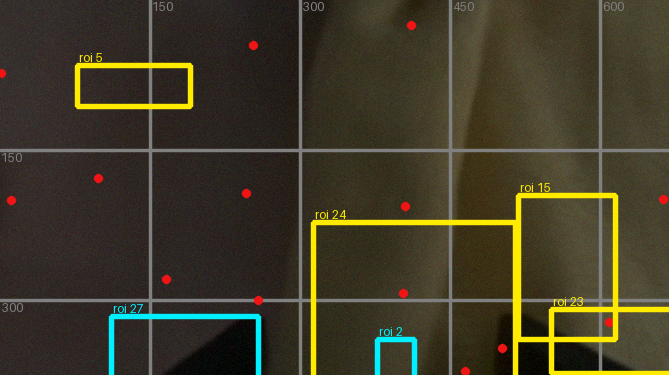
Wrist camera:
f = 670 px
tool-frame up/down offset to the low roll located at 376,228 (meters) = up 0.02
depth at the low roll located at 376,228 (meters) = 0.11
